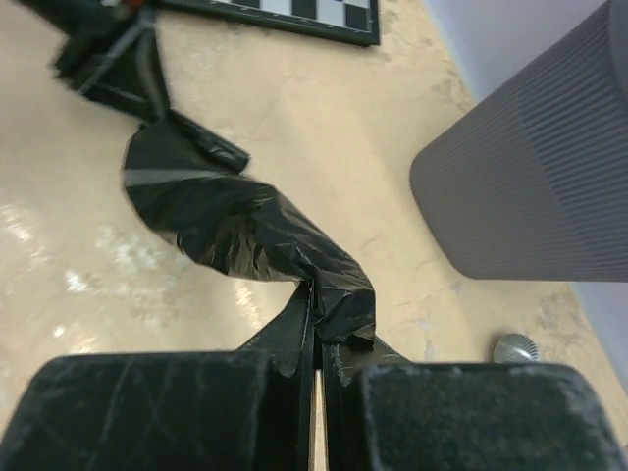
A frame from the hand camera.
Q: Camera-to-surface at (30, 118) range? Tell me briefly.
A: Around 382 mm.
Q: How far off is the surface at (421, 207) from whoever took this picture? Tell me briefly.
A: That's 498 mm.
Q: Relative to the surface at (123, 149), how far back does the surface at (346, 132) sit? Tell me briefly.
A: Just about 84 mm.
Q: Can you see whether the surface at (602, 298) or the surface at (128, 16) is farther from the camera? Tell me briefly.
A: The surface at (602, 298) lies farther out.
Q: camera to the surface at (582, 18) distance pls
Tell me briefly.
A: 439 mm.
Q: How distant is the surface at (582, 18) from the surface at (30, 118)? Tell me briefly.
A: About 610 mm, straight-line.
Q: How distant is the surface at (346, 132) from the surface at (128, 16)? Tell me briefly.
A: ~276 mm
